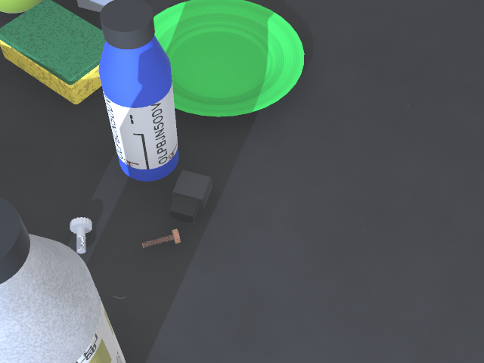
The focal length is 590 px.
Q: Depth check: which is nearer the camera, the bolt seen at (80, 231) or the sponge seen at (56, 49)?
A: The bolt
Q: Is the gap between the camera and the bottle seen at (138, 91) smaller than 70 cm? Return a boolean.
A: True
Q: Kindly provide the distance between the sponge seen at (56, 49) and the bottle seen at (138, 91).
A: 14.9 cm
